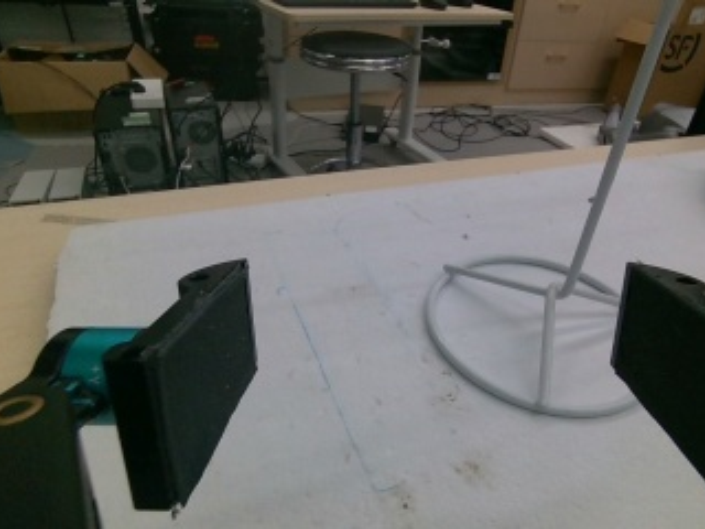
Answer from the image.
1. Tell me the distance from the viewpoint to point [353, 285]. [centimeters] Roughly is fine. Digits only.
31
2. distance from point [320, 406] to point [505, 477]? [centimeters] Roughly is fine. Digits only.
9
3. How far is point [201, 486] from me, looking through this camera? [centimeters] Roughly is fine. Digits only.
20
4. What's the distance from my viewpoint to point [505, 477]? [centimeters] Roughly is fine. Digits only.
20
5. Quick check: how far is point [201, 486] from point [49, 303]? [centimeters] Roughly is fine. Digits only.
18
6. Could you estimate how far point [49, 303] is from the camera? [centimeters] Roughly is fine. Digits only.
31
7. Say which is nearer to the lens: point [320, 406] or point [549, 164].
point [320, 406]
